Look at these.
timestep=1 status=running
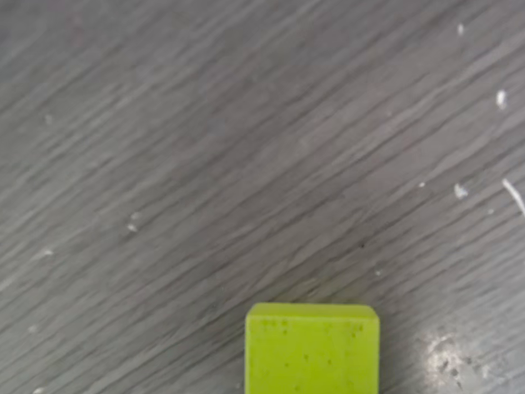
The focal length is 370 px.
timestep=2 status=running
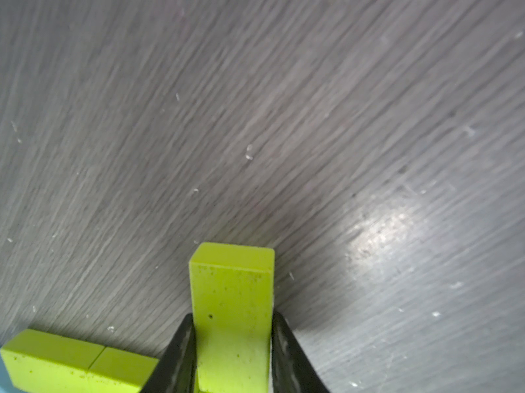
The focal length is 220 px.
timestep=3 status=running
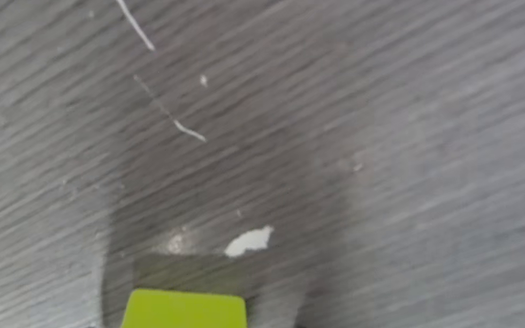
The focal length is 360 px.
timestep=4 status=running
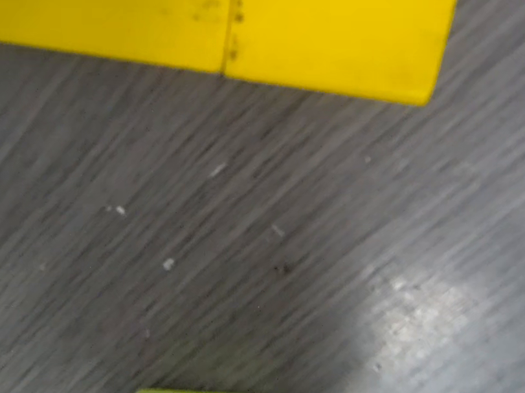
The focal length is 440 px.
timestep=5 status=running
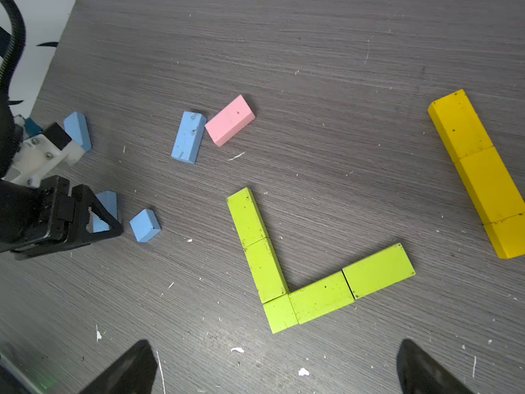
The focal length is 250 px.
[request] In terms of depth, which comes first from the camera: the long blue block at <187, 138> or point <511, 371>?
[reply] point <511, 371>
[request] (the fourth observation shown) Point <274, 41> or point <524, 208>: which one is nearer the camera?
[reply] point <274, 41>
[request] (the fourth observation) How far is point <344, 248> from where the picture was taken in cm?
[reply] 8.7
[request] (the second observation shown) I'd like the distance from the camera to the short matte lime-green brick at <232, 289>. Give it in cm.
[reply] 7.4
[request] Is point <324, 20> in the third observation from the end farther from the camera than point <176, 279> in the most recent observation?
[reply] no
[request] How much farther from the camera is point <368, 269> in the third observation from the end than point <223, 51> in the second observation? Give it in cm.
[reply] 2.4
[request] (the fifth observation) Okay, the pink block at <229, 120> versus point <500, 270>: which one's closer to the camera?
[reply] point <500, 270>
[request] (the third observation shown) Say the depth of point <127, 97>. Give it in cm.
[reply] 7.3
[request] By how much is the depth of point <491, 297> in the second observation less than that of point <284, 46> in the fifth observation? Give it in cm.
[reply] 25.5
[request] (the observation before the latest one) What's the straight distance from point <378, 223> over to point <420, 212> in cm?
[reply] 0.8
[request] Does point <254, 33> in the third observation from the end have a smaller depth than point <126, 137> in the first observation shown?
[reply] yes
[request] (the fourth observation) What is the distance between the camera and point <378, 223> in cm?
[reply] 8.5
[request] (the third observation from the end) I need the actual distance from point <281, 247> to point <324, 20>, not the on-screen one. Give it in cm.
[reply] 4.9
